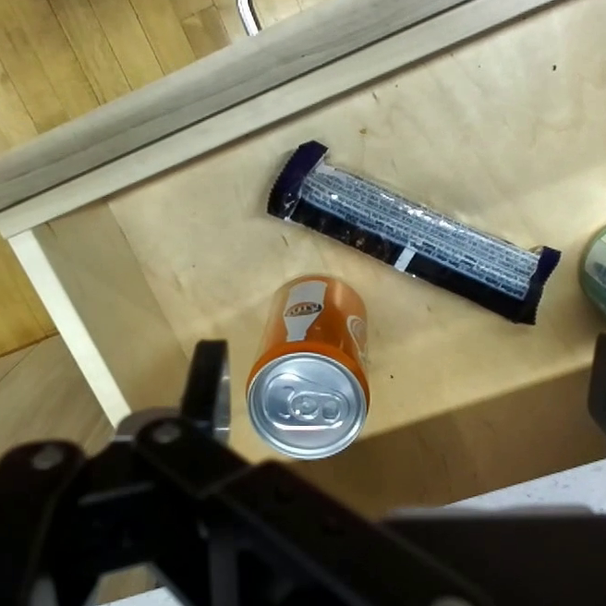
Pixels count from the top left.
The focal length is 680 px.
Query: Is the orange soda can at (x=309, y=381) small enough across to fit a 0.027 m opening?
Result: No
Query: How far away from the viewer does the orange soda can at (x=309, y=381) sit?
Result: 297 mm
